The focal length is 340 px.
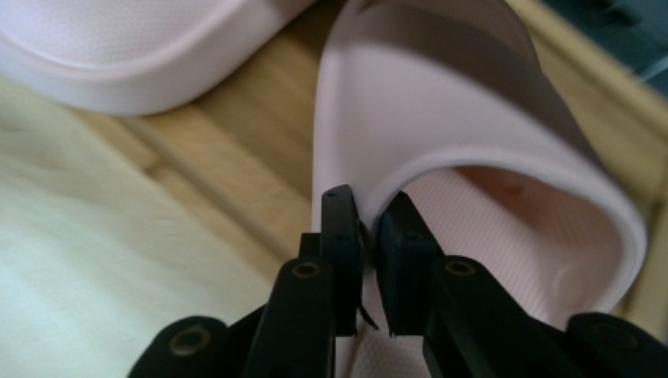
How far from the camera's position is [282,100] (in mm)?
166

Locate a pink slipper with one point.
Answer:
[440, 125]

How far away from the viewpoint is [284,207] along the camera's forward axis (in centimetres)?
14.6

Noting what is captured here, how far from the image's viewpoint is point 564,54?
0.760ft

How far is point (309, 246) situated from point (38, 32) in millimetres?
114

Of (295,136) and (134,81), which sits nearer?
(134,81)

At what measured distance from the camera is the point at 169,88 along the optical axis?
0.134 meters

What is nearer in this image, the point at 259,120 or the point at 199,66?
the point at 199,66

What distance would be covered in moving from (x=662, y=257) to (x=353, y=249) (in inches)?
8.42

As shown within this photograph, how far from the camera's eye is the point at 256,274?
316mm

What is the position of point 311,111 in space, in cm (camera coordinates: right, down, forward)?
(-1.1, -3.8, 16.9)

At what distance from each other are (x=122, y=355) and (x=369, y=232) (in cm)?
28.3

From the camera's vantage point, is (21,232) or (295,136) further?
(21,232)

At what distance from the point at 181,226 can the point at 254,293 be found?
91 mm

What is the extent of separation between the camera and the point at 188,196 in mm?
320

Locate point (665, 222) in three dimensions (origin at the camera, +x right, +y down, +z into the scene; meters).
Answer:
(0.195, 0.020, 0.200)

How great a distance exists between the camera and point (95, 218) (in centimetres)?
30.0

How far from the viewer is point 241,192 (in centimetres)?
14.3
